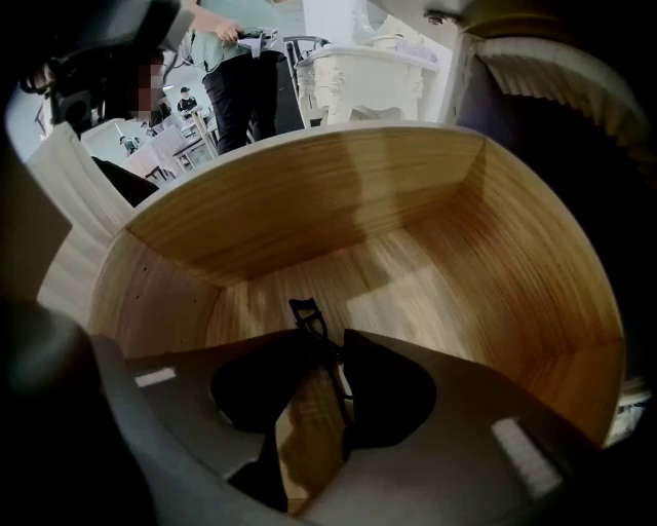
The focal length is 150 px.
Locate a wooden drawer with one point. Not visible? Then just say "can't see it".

339,217

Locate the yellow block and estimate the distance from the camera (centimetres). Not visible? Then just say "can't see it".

can't see it

